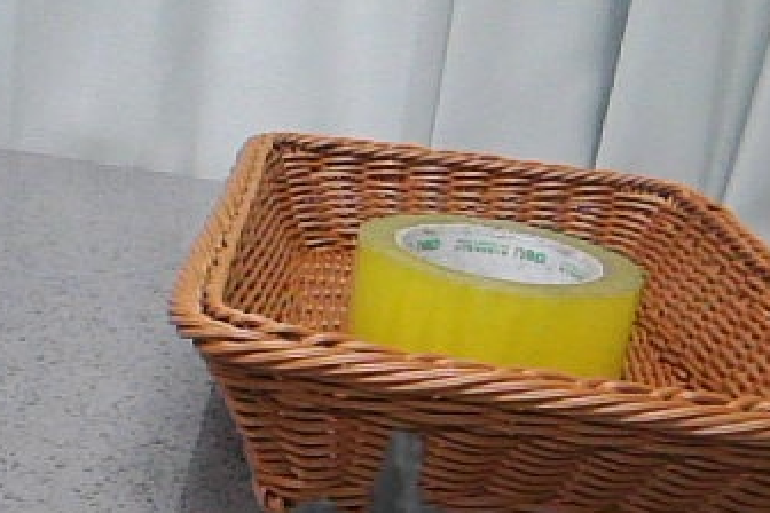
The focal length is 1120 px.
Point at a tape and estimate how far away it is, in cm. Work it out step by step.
Pixel: (457, 287)
Opposite edges: (353, 270), (636, 314)
Apparent size = √((636 - 353)² + (314 - 270)²) = 286 px
Physical size ≈ 10.6 cm
Depth = focal length × physical size / apparent size = 1120 × 10.6 / 286 = 41.5 cm
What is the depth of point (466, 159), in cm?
60.7
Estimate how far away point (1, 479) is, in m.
0.34
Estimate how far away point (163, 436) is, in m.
0.39
